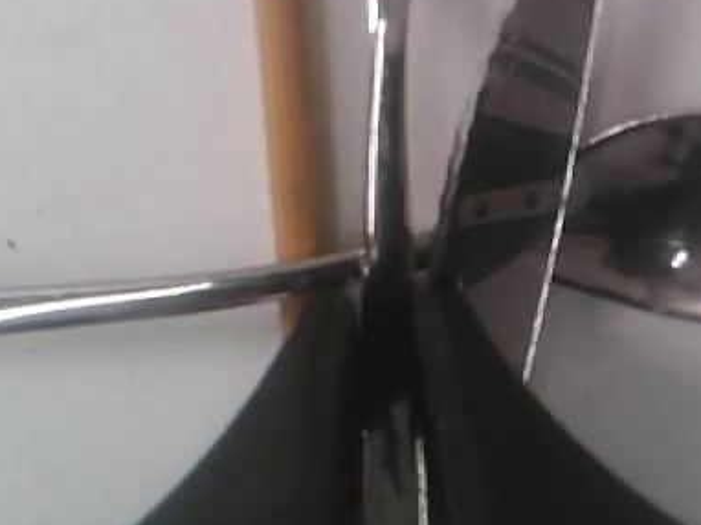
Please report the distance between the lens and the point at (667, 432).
130 mm
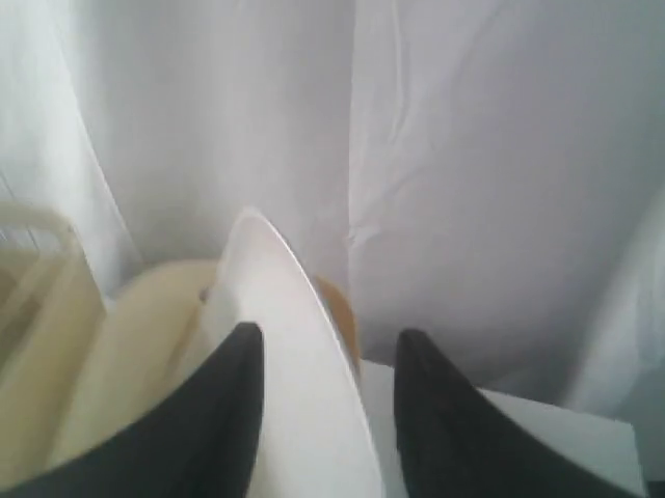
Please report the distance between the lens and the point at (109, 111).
455 mm
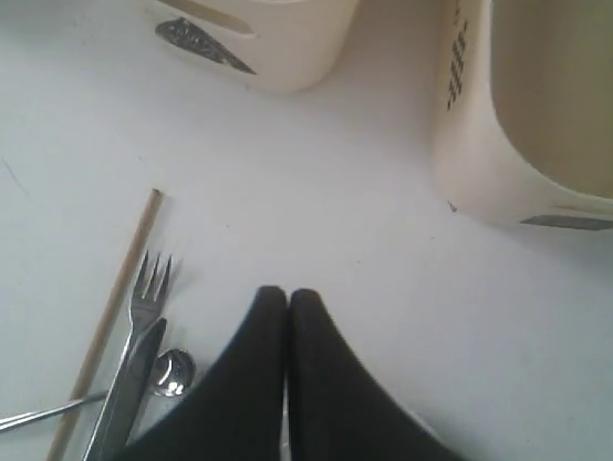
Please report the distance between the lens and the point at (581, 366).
396 mm
